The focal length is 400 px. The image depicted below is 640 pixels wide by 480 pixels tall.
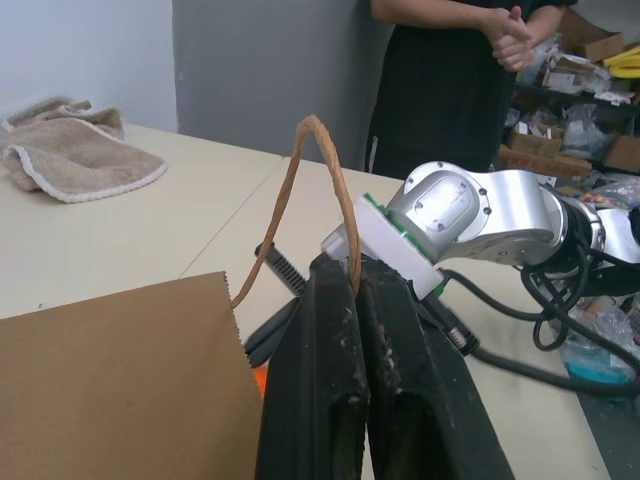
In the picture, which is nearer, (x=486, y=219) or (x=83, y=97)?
(x=486, y=219)

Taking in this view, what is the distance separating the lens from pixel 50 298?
355 millimetres

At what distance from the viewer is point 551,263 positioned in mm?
290

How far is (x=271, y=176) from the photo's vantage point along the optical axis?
24.76 inches

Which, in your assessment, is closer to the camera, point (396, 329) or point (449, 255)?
point (396, 329)

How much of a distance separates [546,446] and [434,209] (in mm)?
214

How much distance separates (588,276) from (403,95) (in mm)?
751

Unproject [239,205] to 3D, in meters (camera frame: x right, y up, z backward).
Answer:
(-0.111, 0.050, -0.541)

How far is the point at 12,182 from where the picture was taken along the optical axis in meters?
0.51

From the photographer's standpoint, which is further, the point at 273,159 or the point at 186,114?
the point at 186,114

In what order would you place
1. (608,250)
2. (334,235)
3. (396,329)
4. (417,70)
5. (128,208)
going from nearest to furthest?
(396,329) → (334,235) → (608,250) → (128,208) → (417,70)

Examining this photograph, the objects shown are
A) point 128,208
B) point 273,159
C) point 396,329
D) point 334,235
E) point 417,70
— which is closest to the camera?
point 396,329

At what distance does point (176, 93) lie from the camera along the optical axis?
3.156 feet

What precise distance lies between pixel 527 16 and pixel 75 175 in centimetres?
94.4

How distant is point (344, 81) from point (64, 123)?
1.984 ft

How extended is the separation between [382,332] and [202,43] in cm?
100.3

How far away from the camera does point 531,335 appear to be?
393mm

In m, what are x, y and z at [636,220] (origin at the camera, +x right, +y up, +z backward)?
(0.227, 0.016, -0.279)

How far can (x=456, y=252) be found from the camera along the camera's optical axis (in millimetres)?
252

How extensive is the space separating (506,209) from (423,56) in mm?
767

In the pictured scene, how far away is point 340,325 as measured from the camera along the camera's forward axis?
64 mm

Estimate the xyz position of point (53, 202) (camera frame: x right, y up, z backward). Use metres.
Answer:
(-0.335, 0.050, -0.489)

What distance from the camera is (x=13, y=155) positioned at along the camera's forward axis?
493 mm
